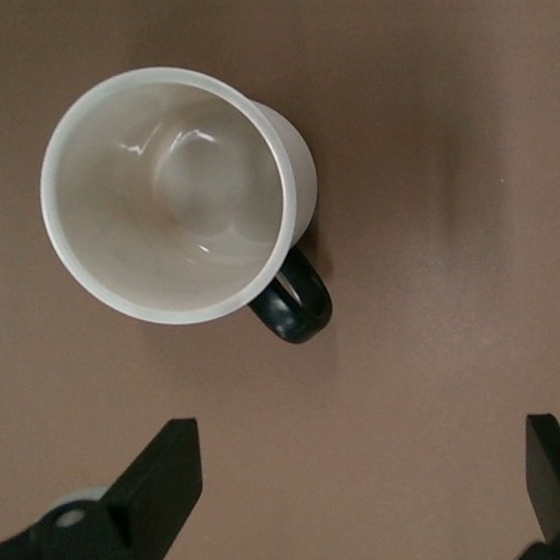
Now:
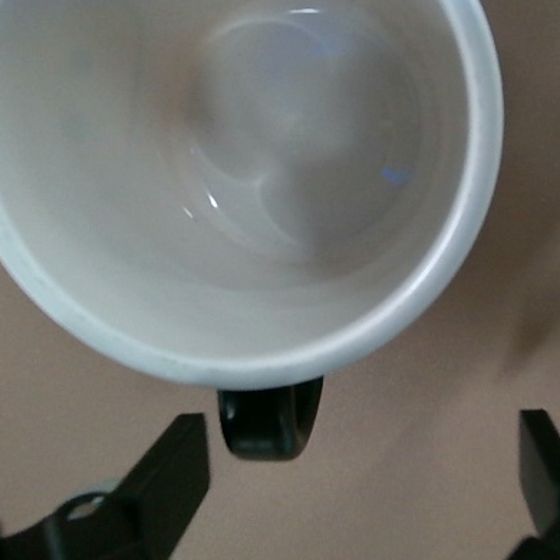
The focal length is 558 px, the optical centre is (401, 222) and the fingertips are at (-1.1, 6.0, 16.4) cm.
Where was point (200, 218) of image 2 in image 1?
[202, 261]
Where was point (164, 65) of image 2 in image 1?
[144, 204]
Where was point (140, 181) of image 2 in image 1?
[170, 263]
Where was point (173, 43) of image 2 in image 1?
[139, 190]
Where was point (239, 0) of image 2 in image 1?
[153, 149]
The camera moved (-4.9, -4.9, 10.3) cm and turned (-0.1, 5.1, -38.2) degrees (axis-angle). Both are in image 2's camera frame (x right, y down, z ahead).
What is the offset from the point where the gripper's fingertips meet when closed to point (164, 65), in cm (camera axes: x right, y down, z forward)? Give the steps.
Same point in image 1: (144, 204)
Lens distortion: small
Corrected for the turn = (144, 204) rotated by (0.1, -5.1, 38.2) degrees = (155, 24)
Shift in y = 24 − 65 = -41 px
Pixels from centre = 24 − 222 = -198 px
Depth = (focal length × move down − pixels from centre × move ahead) ÷ shift = (558 × (-4.9) − (-198) × 10.3) ÷ (-41) = (-2734.2 − (-2039.4)) ÷ (-41) = -694.8 ÷ (-41) = 16.9 cm
Right of the camera = (x − centre x) × depth ÷ focal length = (164 − 401) × 16.9 ÷ 558 = -7.2 cm
Down from the camera = (y − centre y) × depth ÷ focal length = (65 − 222) × 16.9 ÷ 558 = -4.8 cm
Offset = (right, down, depth) − fingertips = (-7.2, -4.8, 16.9) − (-1.1, 6.0, 16.4) = (-6.1, -10.8, 0.5) cm
Between the fingers? no
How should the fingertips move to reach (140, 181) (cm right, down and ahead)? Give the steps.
Same point in image 1: (170, 263)
Lens distortion: small
Corrected for the turn = (170, 263) rotated by (0.1, -5.1, 38.2) degrees = (139, 89)
Shift in y = 89 − 181 = -92 px
Pixels from centre = 89 − 222 = -133 px
Depth = (focal length × move down − pixels from centre × move ahead) ÷ shift = (558 × (-4.9) − (-133) × 10.3) ÷ (-92) = (-2734.2 − (-1369.9)) ÷ (-92) = -1364.3 ÷ (-92) = 14.8 cm
Right of the camera = (x − centre x) × depth ÷ focal length = (140 − 401) × 14.8 ÷ 558 = -6.9 cm
Down from the camera = (y − centre y) × depth ÷ focal length = (181 − 222) × 14.8 ÷ 558 = -1.1 cm
Offset = (right, down, depth) − fingertips = (-6.9, -1.1, 14.8) − (-1.1, 6.0, 16.4) = (-5.8, -7.1, -1.6) cm
Between the fingers? no
